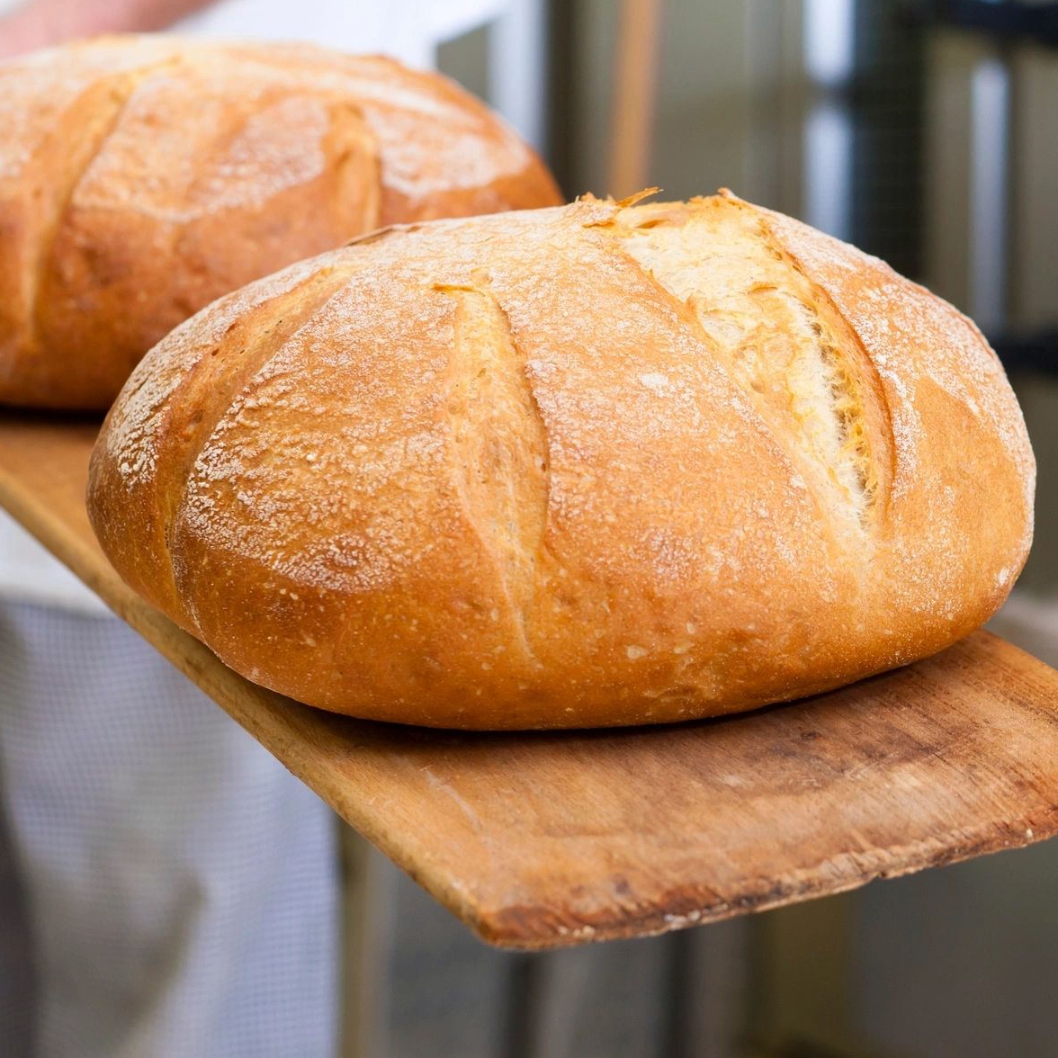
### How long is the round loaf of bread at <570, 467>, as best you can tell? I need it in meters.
0.284m

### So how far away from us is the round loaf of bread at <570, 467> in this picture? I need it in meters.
0.729m

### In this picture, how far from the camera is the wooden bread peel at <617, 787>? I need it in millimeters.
709mm

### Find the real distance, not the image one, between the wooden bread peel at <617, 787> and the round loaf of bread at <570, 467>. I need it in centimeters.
9.5cm

